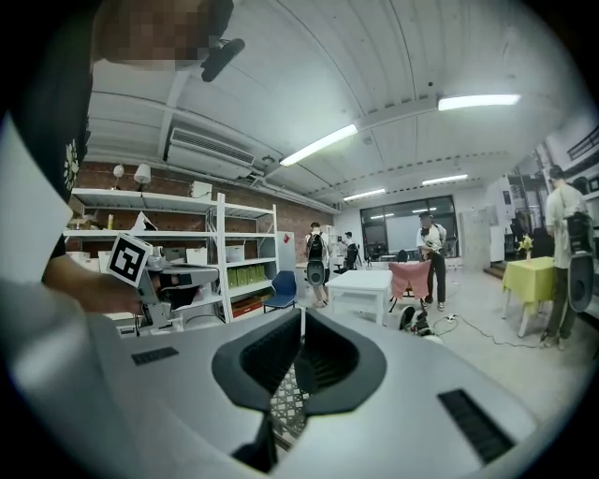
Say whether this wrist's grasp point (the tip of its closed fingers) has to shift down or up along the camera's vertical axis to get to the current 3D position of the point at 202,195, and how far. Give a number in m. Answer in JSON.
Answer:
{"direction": "up", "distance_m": 0.657}

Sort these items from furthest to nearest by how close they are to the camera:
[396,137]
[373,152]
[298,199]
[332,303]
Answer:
[298,199], [373,152], [396,137], [332,303]

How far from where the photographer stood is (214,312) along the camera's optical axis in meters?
2.00

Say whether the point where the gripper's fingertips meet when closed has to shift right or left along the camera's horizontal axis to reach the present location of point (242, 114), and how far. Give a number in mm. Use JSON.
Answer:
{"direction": "left", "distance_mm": 753}

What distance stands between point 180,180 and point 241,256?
5.478 ft

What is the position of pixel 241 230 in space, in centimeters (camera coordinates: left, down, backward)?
(122.1, -19.1, -264.8)

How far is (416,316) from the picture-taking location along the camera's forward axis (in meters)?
1.09

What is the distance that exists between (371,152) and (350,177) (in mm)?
1052

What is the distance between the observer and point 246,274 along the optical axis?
7.430 ft

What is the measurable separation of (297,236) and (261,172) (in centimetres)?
193.9

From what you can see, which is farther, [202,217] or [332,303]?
[202,217]

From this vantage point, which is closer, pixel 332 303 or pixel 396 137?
pixel 332 303

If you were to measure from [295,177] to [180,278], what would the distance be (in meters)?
3.46

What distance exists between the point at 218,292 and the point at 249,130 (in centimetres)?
236.0

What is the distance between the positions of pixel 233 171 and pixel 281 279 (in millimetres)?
2016

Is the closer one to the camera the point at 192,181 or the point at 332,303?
the point at 332,303

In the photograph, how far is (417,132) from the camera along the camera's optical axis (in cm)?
157.1

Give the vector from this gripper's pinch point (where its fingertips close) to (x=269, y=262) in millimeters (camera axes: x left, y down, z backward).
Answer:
(628, 362, -2479)

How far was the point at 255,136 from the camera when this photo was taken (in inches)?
70.47

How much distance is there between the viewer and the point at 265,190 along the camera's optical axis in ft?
9.47

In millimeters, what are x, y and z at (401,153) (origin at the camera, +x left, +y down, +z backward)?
(-1957, -1730, -2231)

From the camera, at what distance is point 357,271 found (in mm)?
1895

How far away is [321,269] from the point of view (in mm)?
2323

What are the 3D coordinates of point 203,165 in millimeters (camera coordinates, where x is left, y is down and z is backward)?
(1582, -1199, -1822)

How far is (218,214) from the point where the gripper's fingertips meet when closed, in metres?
2.00

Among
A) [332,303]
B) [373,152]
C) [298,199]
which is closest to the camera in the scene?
[332,303]

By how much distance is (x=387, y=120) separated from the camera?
1.28 metres
